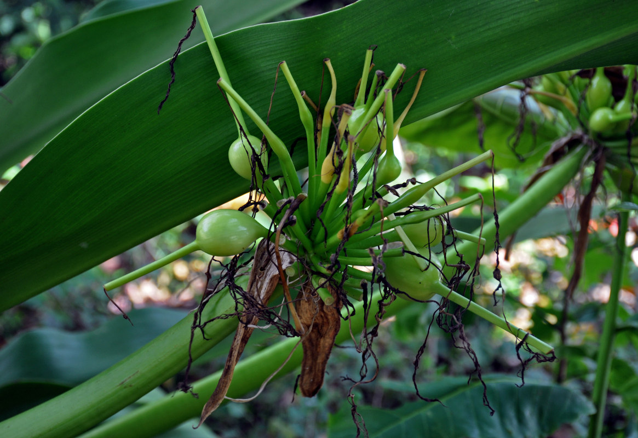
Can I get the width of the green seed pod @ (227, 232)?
It's about 24 millimetres across.
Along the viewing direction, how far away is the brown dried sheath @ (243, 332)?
Close to 326 millimetres.
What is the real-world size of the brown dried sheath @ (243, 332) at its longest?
Approximately 111 millimetres.
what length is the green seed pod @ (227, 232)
Looks like 38 millimetres.
